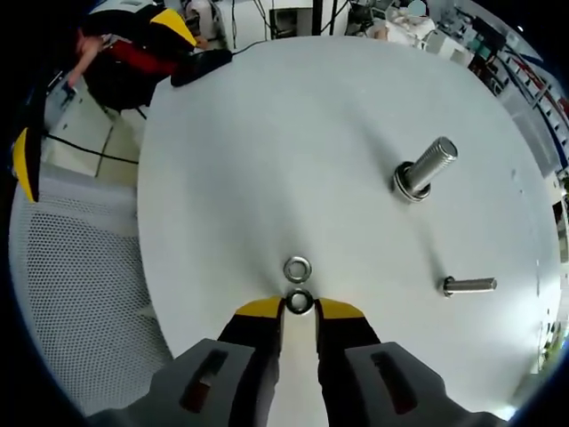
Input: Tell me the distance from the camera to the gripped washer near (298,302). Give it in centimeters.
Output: Seen from the camera, the gripped washer near (298,302) lies at a depth of 12.4 cm.
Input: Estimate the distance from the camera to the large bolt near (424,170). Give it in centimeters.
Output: Measured from the camera, the large bolt near (424,170) is 10.8 cm away.
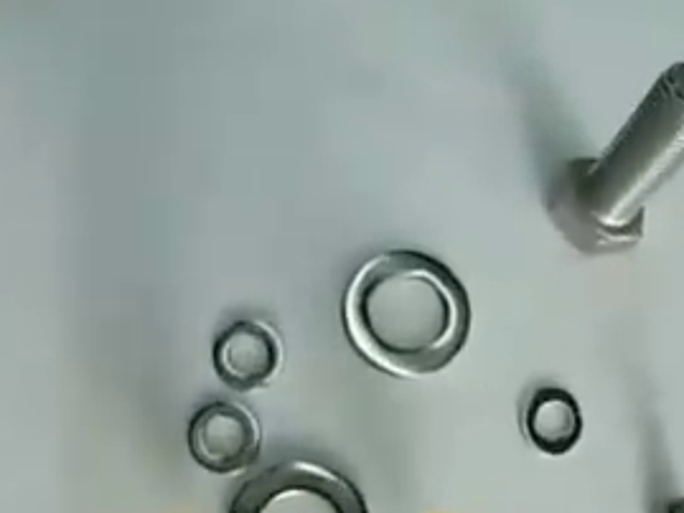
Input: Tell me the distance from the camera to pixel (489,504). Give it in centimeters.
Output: Seen from the camera, pixel (489,504) lies at a depth of 13.2 cm.
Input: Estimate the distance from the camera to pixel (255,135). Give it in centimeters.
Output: Measured from the camera, pixel (255,135) is 17.3 cm away.
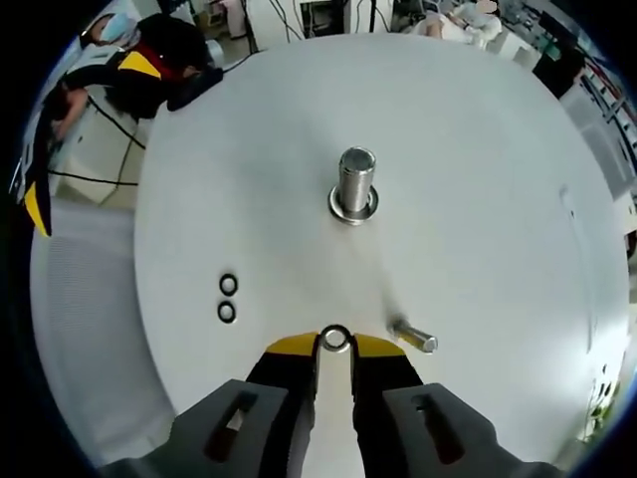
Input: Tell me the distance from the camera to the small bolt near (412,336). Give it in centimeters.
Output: Seen from the camera, the small bolt near (412,336) lies at a depth of 10.4 cm.
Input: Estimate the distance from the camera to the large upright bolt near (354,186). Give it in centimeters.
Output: Measured from the camera, the large upright bolt near (354,186) is 11.6 cm away.
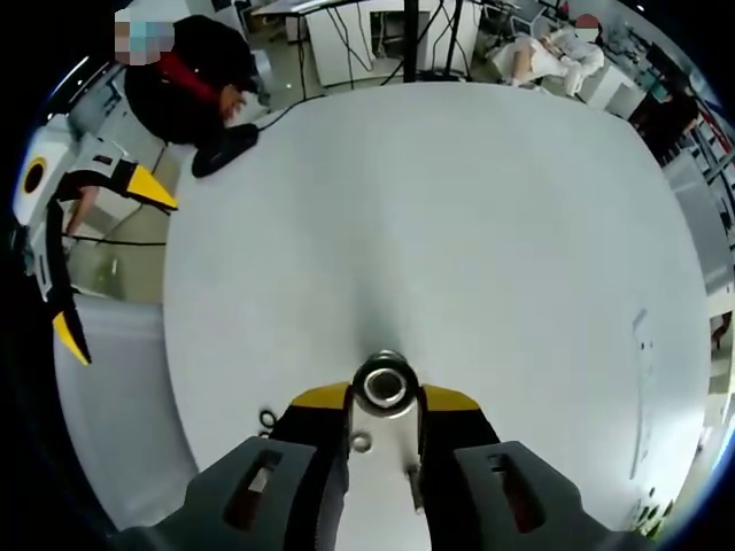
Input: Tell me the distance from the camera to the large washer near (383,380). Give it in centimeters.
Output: Seen from the camera, the large washer near (383,380) lies at a depth of 12.6 cm.
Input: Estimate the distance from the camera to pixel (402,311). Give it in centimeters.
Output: Measured from the camera, pixel (402,311) is 20.2 cm away.
